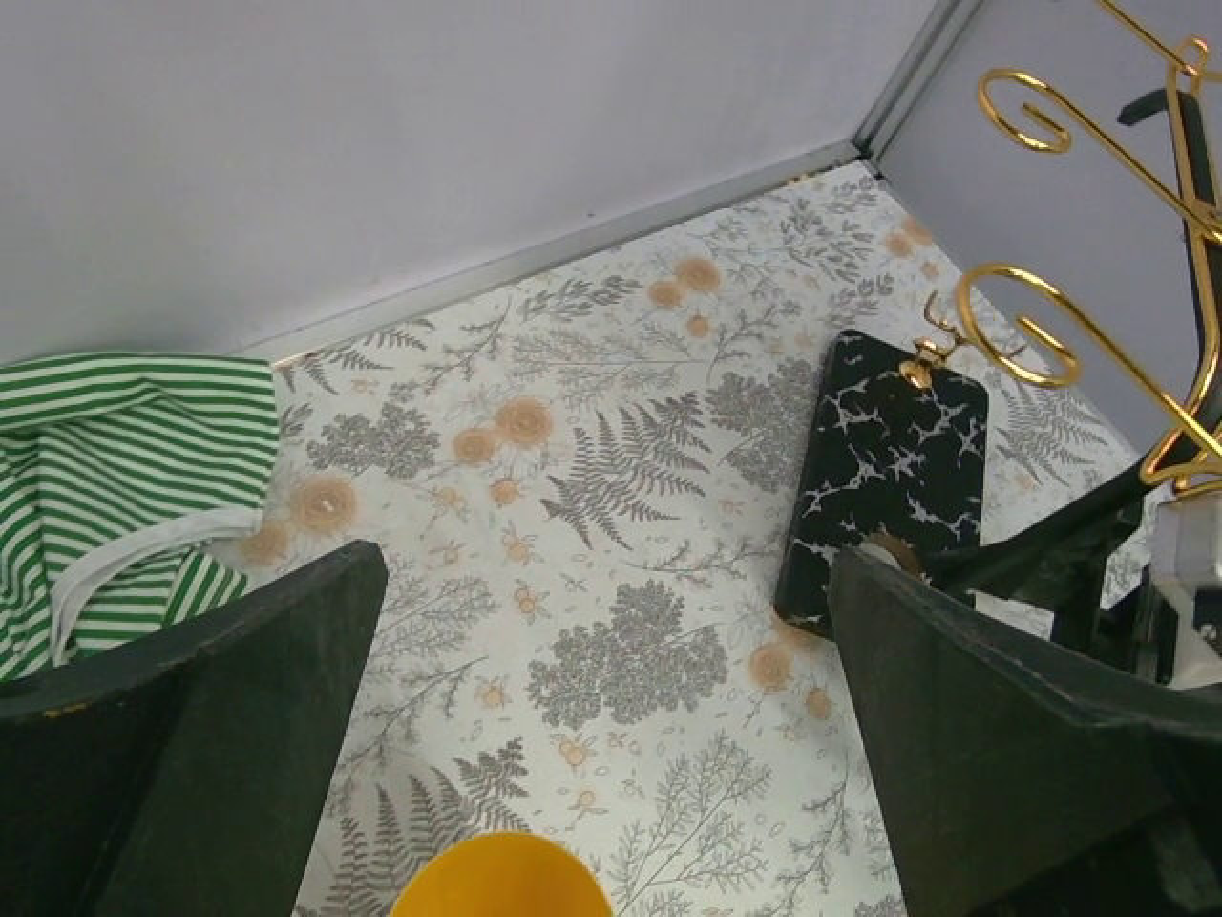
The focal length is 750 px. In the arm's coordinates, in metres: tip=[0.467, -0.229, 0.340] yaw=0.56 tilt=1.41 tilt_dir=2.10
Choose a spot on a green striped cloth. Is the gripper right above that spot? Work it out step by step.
Green striped cloth: at (138, 457)
Going straight down, the gripper lands at: (473, 779)
Offset right in the picture ≈ -0.221 m
Offset up in the picture ≈ 0.171 m
Picture right, in the arm's axes = (cos(yaw), sin(yaw)) = (cos(0.56), sin(0.56)) = (0.847, 0.531)
Picture up, in the arm's axes = (-sin(yaw), cos(yaw)) = (-0.531, 0.847)
Move = offset right × picture right + offset up × picture up = -0.221 × (0.847, 0.531) + 0.171 × (-0.531, 0.847) = (-0.278, 0.027) m
Target = tip + move = (0.467, -0.229) + (-0.278, 0.027) = (0.189, -0.202) m
Length of the move = √((-0.278)² + 0.027²) = 0.279 m
Lined up (within 0.02 m)? 0.279 ≥ 0.02, so no
